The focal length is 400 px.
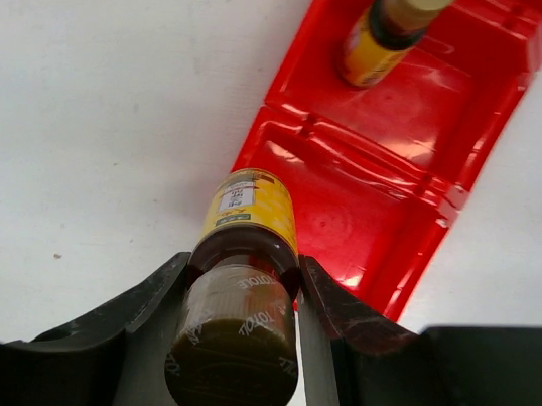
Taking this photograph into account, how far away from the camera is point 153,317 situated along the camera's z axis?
0.270 feet

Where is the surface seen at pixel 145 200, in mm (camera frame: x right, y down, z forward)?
(-113, -2, 353)

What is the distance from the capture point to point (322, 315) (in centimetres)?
9.1

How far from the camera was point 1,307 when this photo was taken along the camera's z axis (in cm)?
36.0

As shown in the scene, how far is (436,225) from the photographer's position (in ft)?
1.025

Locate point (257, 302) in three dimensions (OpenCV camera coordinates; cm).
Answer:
(-0.3, 2.4, 9.3)

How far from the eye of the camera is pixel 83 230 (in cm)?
35.5

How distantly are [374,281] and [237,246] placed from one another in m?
0.247

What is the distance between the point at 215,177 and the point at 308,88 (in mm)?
112

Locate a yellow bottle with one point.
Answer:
(250,208)

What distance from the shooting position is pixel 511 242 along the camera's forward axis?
0.360 metres

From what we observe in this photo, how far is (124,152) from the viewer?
1.144ft

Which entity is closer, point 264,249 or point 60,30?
point 264,249

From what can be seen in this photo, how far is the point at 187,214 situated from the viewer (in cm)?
35.4

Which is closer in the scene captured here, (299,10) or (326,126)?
(326,126)

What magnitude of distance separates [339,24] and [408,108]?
0.091 meters

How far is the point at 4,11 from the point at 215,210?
12.58 inches

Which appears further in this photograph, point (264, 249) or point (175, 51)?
point (175, 51)
